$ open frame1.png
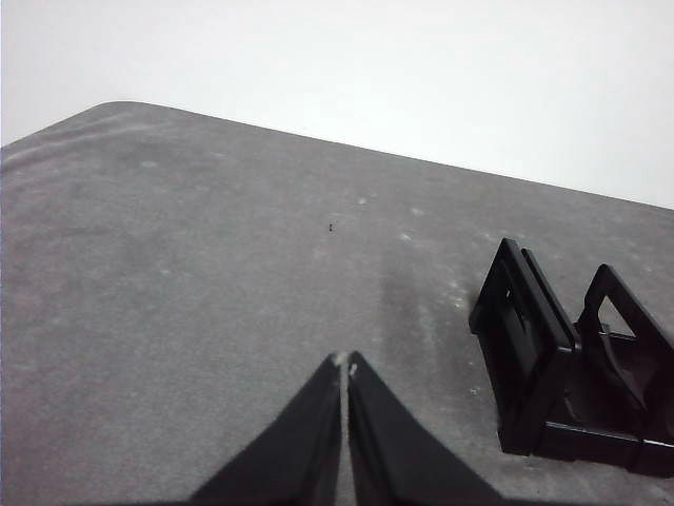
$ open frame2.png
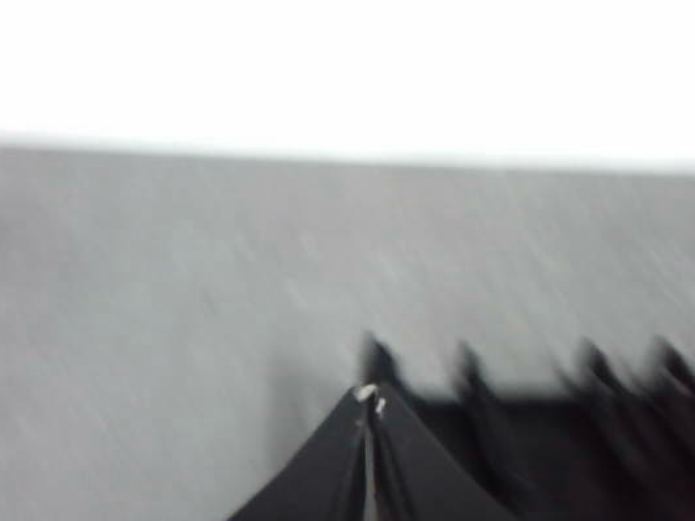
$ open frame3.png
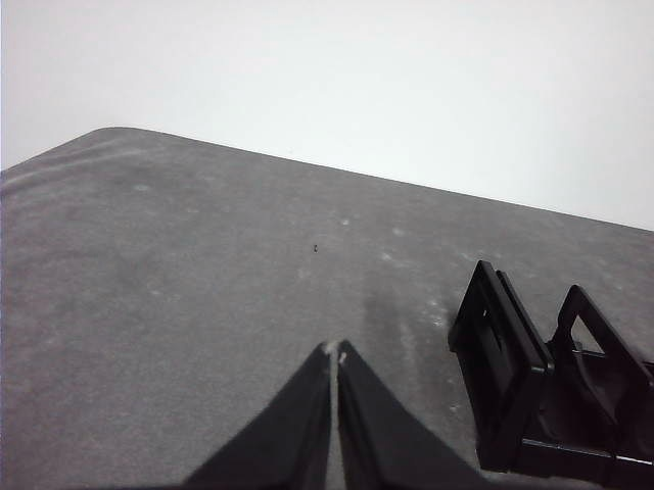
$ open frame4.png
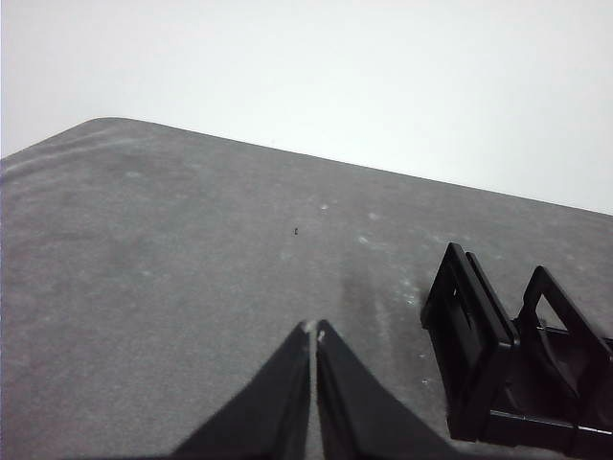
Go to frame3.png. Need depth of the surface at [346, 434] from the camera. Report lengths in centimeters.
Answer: 10.1
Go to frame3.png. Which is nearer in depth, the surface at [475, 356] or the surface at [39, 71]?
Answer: surface at [475, 356]
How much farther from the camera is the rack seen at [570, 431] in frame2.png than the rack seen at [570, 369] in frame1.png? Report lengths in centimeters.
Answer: 20.5
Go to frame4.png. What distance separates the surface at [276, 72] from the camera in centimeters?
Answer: 67.7
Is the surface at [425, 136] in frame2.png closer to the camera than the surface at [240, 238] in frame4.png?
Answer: no
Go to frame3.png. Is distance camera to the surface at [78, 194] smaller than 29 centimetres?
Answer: no
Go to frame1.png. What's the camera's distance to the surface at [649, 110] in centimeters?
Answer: 65.7
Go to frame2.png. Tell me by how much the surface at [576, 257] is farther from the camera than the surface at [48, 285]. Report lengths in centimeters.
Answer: 9.7
